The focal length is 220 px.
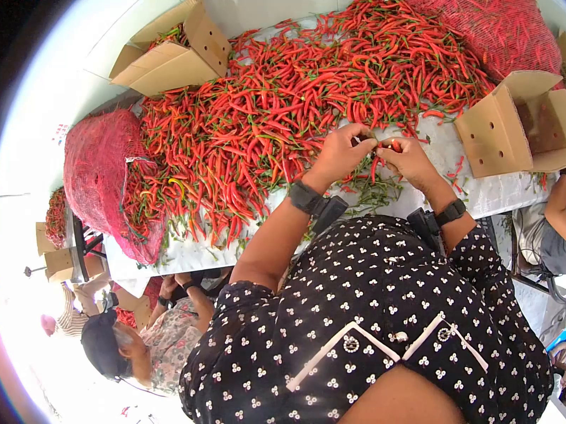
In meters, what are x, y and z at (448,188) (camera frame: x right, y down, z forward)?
(0.260, -0.043, 0.271)

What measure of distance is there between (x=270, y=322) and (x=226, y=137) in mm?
429

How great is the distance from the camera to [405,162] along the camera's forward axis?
0.307m

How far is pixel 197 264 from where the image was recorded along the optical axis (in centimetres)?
55.8

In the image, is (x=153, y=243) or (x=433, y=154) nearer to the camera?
(x=433, y=154)

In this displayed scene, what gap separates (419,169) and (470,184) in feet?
0.769

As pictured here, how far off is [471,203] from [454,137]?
0.170 metres

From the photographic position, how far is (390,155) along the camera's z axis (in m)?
0.323

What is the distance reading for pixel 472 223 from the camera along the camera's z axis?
241mm

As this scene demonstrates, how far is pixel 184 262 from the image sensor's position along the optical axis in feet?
1.886

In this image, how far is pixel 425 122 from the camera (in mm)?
401

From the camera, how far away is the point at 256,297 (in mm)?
245

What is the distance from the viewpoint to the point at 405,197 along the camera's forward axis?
41.0 centimetres

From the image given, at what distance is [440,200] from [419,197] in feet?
0.444

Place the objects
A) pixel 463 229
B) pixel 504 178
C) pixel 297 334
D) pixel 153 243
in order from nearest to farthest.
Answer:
pixel 297 334 < pixel 463 229 < pixel 504 178 < pixel 153 243

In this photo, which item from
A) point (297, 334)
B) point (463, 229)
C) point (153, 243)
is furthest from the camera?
point (153, 243)

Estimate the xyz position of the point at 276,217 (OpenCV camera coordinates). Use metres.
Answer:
(-0.010, 0.009, 0.341)

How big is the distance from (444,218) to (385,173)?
0.595 ft

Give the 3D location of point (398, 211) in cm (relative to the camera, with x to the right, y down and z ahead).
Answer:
(24.4, -0.3, 41.7)

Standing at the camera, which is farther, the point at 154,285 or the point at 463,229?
the point at 154,285

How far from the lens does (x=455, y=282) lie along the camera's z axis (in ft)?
0.527

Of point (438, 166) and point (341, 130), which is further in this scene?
point (438, 166)

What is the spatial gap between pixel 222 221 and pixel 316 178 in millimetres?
286
